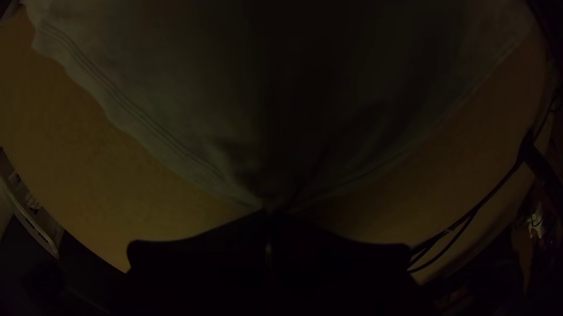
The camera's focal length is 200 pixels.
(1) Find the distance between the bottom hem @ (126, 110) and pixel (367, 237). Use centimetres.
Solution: 18.0 cm
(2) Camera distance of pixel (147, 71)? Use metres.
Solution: 0.065 m
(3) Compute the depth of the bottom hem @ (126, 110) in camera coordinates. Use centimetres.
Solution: 7.6 cm
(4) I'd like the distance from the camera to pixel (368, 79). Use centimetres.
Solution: 6.6 cm
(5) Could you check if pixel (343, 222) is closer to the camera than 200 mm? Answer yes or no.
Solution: yes
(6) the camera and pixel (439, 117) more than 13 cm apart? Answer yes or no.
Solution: no
